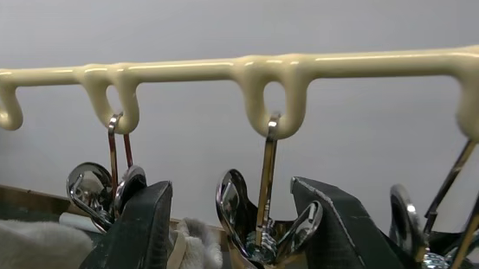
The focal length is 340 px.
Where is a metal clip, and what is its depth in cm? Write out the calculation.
Location: (264, 245)
Opposite edges: (218, 186), (303, 253)
Span in pixels = √((303 - 218)² + (253 - 186)²) = 108 px
Physical span ≈ 2.9 cm
Distance = focal length × physical span / span in pixels = 340 × 2.9 / 108 = 9.1 cm
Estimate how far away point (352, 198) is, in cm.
8.1
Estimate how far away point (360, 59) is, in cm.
8.5
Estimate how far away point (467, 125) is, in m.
0.090
